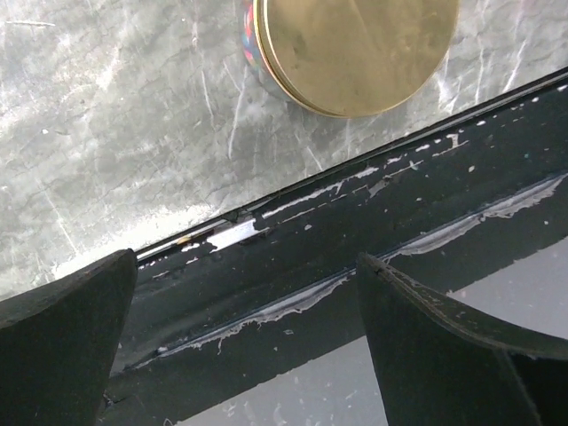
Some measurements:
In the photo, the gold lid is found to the right of the gripper.
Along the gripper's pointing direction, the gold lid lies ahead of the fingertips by 6.8 cm.
